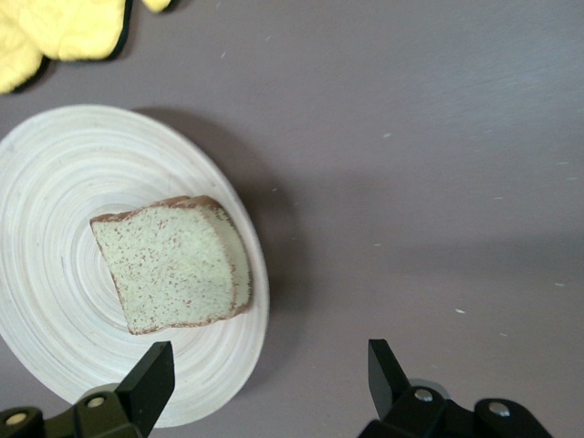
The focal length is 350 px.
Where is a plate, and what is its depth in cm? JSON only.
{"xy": [78, 163], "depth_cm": 30.7}
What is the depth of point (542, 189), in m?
0.25
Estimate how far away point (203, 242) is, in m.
0.28
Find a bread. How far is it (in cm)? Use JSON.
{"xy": [175, 255], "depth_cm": 29.1}
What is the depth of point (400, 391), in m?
0.11
